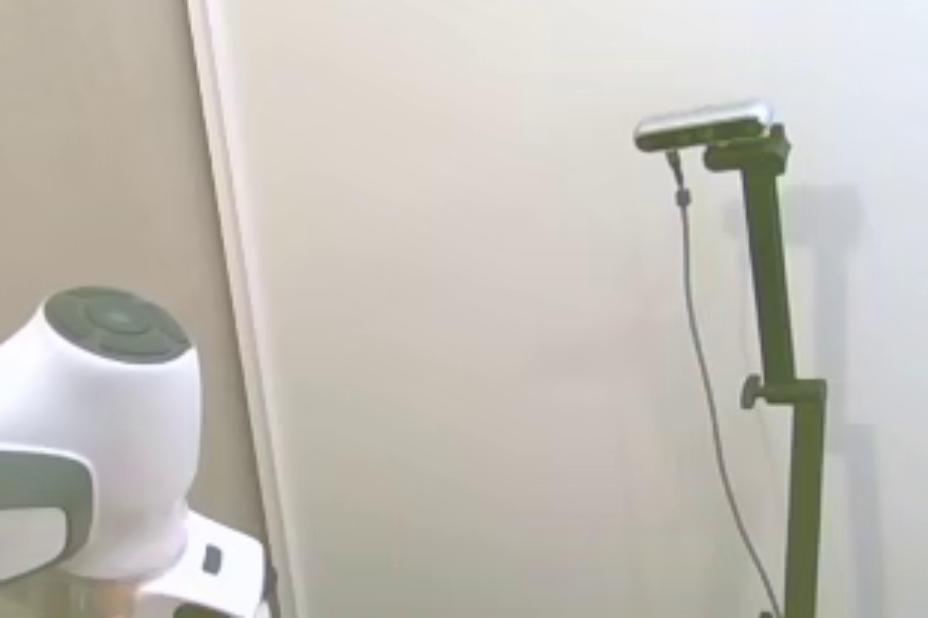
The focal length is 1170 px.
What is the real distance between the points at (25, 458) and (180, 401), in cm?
7.8
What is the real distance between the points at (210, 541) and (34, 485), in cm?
15.2
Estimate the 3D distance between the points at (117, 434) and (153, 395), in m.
0.025
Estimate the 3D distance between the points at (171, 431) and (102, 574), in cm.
9.0
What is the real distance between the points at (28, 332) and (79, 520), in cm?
9.0
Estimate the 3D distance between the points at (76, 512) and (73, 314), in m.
0.090
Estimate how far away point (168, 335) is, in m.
0.553
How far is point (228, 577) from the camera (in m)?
0.641
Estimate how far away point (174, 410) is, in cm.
55.4
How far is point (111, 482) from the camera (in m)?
0.558
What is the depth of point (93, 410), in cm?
53.3
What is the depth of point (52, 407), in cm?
52.7
